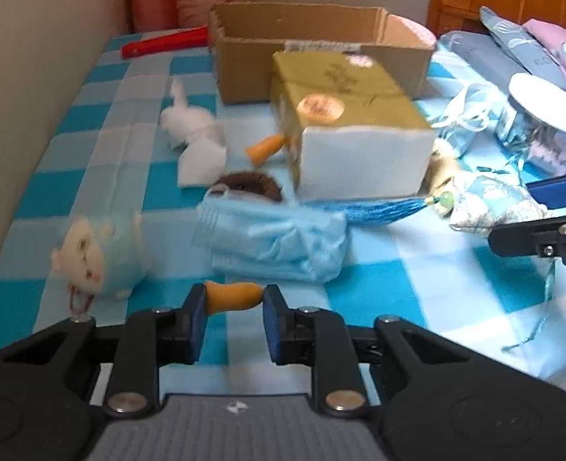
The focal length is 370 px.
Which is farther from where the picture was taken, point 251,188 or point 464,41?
point 464,41

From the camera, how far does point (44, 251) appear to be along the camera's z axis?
0.21 metres

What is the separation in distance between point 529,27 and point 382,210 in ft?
3.69

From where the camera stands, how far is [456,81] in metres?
0.44

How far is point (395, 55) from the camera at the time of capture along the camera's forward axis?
1.083 feet

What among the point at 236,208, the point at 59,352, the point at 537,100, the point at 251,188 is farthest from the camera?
the point at 537,100

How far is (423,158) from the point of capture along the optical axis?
0.792ft

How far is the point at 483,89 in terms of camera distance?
0.31 m

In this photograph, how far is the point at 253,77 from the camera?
32.0 centimetres

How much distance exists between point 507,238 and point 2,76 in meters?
0.35

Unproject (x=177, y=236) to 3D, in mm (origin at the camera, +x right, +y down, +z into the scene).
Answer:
(-67, 4, 229)

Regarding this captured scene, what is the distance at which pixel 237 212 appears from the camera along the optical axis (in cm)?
19.7

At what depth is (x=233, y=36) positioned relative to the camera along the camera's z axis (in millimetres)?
404

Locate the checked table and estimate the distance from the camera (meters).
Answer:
(389, 269), 0.222 meters

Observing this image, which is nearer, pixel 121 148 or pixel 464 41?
pixel 121 148

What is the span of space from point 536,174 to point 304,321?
12.90 inches

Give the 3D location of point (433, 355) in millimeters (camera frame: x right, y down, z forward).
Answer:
(38, 32, 84)

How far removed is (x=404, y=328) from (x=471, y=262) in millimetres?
165
